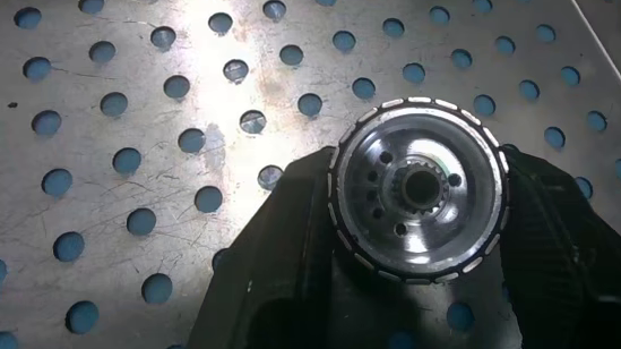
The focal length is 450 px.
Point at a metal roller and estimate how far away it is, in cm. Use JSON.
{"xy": [416, 188], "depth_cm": 9.4}
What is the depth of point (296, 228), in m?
0.078
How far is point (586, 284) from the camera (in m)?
0.063
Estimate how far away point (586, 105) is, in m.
0.122
